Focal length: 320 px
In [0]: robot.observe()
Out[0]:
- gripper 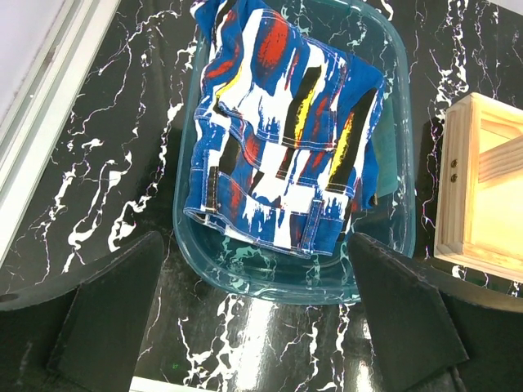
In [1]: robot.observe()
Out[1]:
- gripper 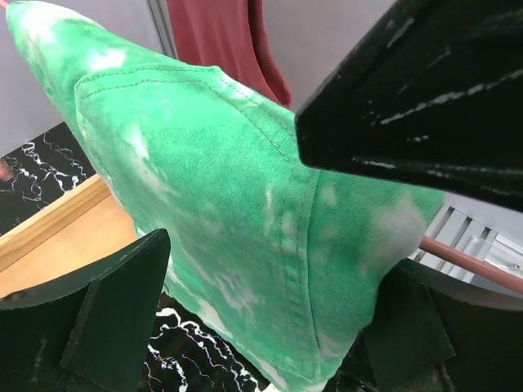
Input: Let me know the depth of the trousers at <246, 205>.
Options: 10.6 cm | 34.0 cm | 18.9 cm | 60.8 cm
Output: 10.6 cm
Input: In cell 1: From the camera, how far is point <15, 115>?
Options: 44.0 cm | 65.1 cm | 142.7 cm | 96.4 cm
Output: 65.1 cm
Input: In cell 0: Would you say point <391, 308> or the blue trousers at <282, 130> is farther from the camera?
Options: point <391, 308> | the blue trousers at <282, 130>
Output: the blue trousers at <282, 130>
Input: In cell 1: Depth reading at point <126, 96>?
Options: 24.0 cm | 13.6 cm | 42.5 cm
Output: 13.6 cm
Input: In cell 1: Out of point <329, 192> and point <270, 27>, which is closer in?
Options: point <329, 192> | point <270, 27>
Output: point <329, 192>
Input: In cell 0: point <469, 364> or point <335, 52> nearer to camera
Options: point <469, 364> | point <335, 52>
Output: point <469, 364>
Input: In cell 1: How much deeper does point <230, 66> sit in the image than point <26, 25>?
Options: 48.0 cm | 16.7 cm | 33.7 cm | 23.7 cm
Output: 23.7 cm
